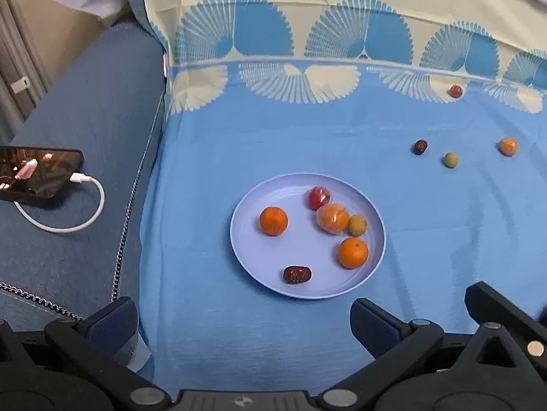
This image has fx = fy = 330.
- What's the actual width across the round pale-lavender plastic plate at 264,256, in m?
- approximately 0.198m
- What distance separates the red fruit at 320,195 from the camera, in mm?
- approximately 438mm
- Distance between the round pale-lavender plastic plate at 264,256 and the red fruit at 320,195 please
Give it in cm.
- approximately 11.5cm
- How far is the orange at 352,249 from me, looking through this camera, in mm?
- approximately 377mm
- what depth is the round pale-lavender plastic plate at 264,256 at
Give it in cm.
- approximately 40.6cm
